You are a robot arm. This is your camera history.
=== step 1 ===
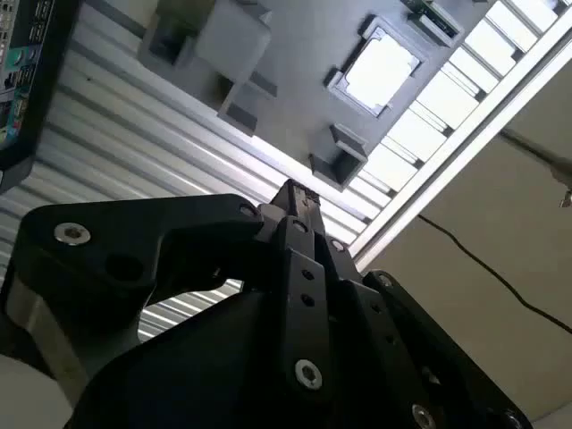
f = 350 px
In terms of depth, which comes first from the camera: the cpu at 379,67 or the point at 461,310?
The cpu at 379,67
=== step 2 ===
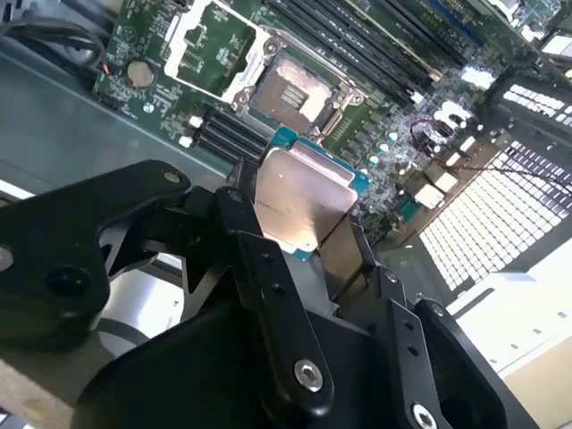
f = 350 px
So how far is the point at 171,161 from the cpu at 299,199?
Approximately 7.3 inches
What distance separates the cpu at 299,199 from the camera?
Approximately 5.8 inches
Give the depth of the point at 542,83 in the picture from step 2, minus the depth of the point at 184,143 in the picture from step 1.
-3.1 inches
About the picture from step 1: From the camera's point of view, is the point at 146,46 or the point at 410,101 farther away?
The point at 410,101
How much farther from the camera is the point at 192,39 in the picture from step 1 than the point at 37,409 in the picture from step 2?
7.8 inches
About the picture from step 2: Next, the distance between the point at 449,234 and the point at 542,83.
Approximately 5.2 inches
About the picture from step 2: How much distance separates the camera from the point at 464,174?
Approximately 12.3 inches
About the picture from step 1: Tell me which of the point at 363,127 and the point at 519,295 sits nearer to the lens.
The point at 363,127
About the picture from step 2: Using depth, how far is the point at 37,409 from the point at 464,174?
Approximately 13.0 inches
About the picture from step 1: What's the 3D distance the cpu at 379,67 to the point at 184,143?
Approximately 7.4 inches
